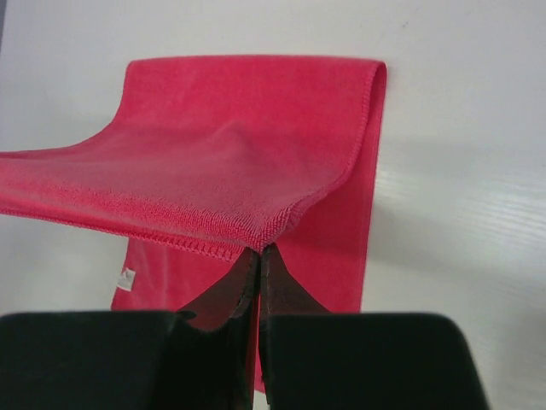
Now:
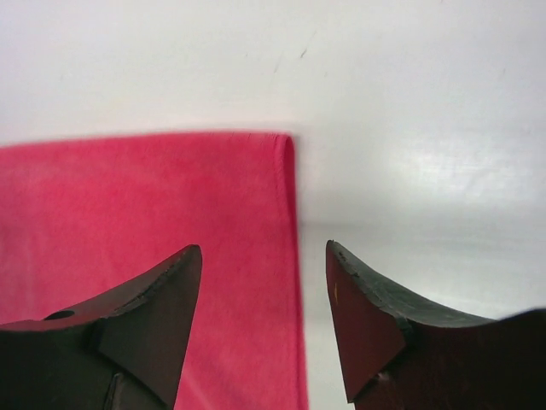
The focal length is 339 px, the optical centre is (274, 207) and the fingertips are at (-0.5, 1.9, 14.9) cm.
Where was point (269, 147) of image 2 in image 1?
[365, 68]
